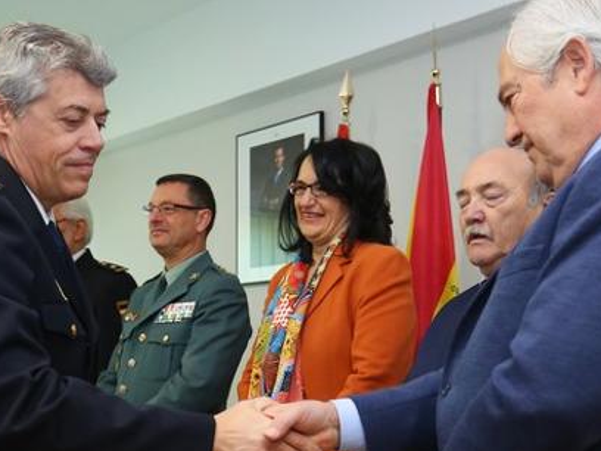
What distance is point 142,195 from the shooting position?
5019 millimetres

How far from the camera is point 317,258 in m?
2.53

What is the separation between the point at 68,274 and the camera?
1.40 m

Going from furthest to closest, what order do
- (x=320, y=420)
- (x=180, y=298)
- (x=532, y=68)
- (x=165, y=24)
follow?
(x=165, y=24)
(x=180, y=298)
(x=320, y=420)
(x=532, y=68)

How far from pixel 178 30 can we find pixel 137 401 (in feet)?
8.23

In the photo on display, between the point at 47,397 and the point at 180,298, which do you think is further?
the point at 180,298

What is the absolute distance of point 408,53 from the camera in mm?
3355

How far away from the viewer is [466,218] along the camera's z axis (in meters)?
2.20

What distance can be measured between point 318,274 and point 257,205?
5.53 feet

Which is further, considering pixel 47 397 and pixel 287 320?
pixel 287 320

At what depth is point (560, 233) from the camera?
0.96 metres

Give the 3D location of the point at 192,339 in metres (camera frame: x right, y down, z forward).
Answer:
(-0.35, 0.37, 2.73)

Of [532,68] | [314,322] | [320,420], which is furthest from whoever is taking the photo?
[314,322]

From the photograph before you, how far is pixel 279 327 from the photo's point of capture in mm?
2406

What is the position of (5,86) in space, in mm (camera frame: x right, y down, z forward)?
(-496, -234, 1425)

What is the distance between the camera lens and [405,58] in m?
3.38

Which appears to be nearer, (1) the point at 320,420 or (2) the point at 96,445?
(2) the point at 96,445

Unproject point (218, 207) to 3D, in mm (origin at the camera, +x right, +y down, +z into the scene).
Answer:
(-422, -95, 4347)

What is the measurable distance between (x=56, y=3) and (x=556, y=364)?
421 cm

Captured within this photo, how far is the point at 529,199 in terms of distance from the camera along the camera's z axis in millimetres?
2161

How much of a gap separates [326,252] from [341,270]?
13 centimetres

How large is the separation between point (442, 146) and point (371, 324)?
0.94 metres

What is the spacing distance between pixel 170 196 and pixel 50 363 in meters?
1.91
